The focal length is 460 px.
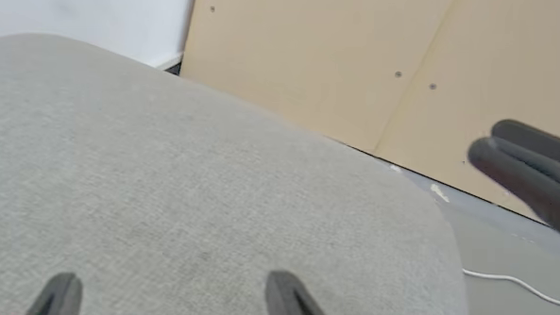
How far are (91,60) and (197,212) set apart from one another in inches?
10.24

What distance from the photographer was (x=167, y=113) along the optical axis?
14.74 inches

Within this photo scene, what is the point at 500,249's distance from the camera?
1090mm

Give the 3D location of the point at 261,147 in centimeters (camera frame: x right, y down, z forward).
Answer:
(-1.5, -0.7, 37.3)

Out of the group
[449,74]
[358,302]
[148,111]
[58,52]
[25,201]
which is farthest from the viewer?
[449,74]

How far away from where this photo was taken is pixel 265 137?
398 mm

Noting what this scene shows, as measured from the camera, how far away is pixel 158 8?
1.096 metres

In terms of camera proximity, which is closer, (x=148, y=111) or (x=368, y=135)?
(x=148, y=111)

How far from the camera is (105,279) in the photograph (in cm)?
19.1

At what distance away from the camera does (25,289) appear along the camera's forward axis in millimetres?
168

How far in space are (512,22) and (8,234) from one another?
1.125 m

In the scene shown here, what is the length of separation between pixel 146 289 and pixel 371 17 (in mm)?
1065

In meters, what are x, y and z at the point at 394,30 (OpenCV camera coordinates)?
(0.241, -0.277, 1.163)

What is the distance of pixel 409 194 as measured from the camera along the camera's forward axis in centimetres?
42.5

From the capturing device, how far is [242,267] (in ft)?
0.787

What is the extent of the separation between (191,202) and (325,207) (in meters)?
0.102

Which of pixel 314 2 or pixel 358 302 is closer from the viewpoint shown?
pixel 358 302
